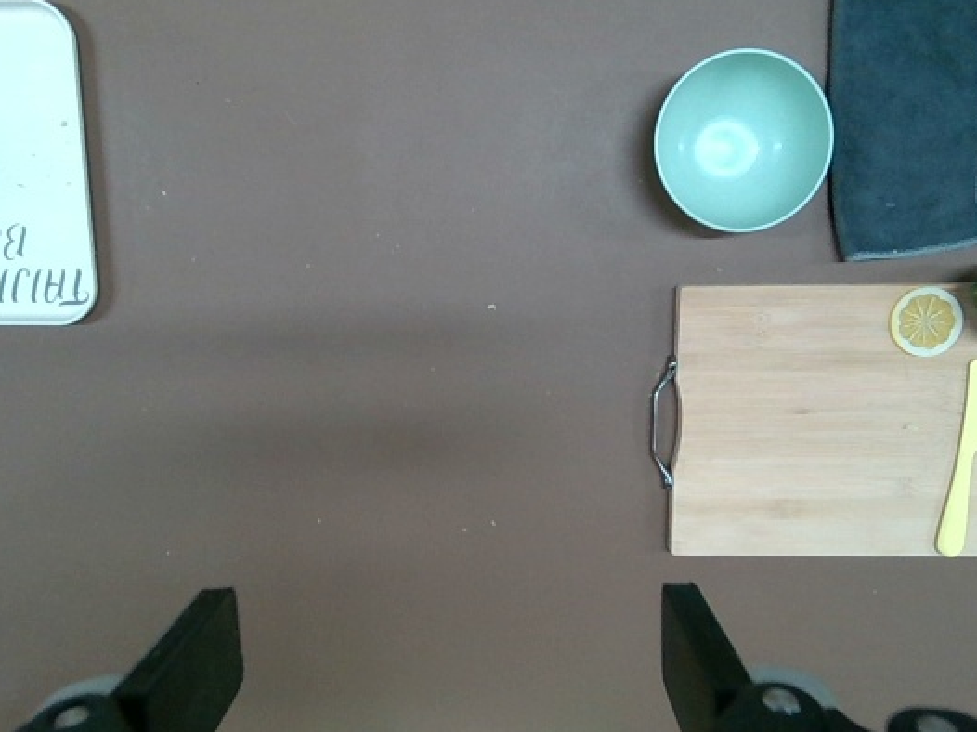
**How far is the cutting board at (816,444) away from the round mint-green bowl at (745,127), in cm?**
approximately 27.2 cm

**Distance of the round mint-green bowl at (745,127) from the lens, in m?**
approximately 0.568 m

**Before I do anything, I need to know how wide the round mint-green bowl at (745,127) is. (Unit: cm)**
approximately 13.2 cm

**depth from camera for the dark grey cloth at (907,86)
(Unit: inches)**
approximately 22.4 in

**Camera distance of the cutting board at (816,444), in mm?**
approximately 610 mm

